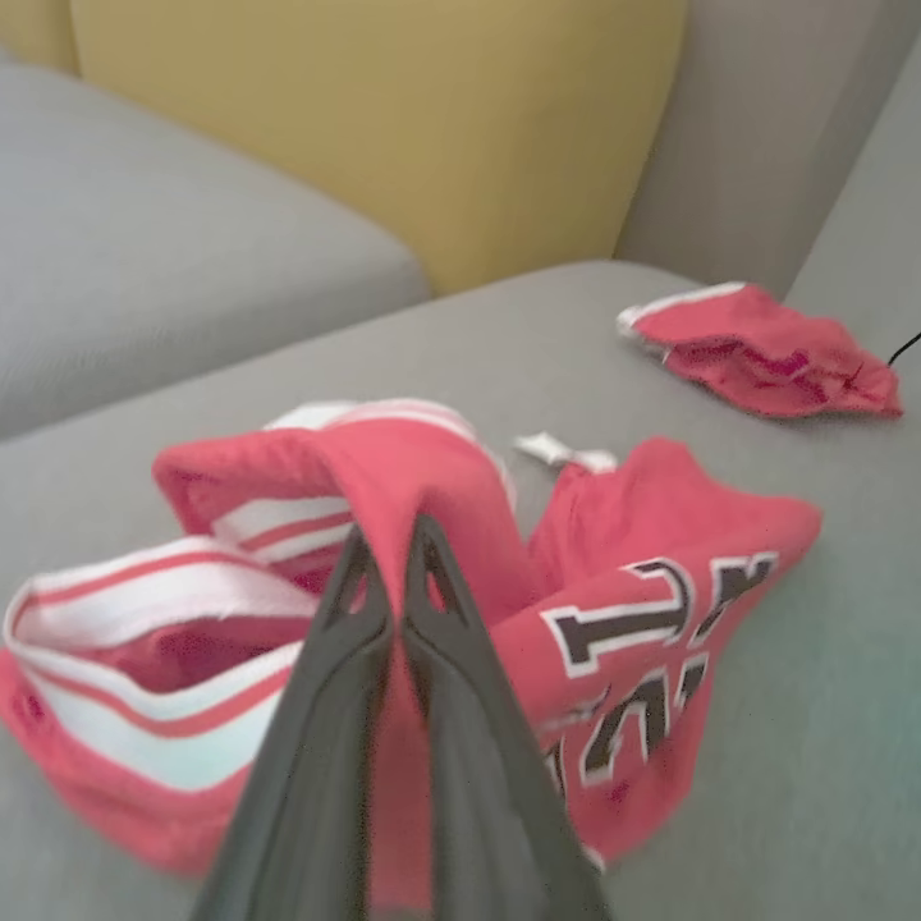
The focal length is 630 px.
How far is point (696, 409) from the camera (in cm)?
41.7
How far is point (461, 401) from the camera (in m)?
0.389
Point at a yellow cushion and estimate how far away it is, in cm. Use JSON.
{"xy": [456, 110], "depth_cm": 65.1}
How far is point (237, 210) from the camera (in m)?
0.656
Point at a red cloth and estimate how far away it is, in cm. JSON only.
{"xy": [780, 360], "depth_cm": 39.4}
